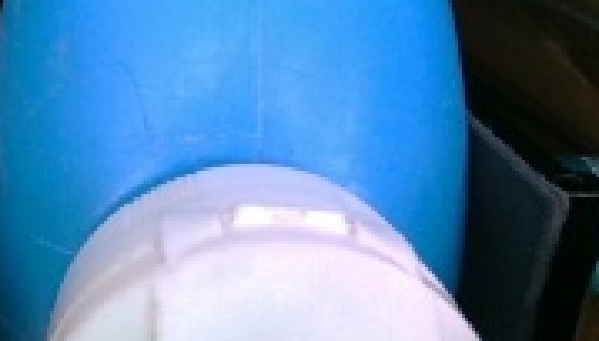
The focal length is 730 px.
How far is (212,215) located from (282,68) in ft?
0.074

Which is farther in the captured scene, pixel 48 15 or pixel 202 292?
pixel 48 15

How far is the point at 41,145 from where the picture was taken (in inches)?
3.09

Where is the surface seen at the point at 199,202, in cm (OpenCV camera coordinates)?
(-0.9, 0.3, 6.4)

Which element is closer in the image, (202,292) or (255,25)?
(202,292)

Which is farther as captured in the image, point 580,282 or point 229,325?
point 580,282

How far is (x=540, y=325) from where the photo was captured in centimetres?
9.0

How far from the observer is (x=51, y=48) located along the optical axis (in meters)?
0.079

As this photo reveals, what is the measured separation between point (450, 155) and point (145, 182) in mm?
37

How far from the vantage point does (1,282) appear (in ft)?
0.271

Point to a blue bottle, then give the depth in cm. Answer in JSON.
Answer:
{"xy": [219, 15], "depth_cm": 7.7}

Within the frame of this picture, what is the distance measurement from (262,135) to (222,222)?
0.057 ft

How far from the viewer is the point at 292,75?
7.9cm

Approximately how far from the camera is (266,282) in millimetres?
58

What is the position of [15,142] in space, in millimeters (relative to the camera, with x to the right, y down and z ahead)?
(-33, -3, 80)

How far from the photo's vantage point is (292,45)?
79 millimetres

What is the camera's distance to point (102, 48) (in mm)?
77

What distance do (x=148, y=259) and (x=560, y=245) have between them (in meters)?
0.048
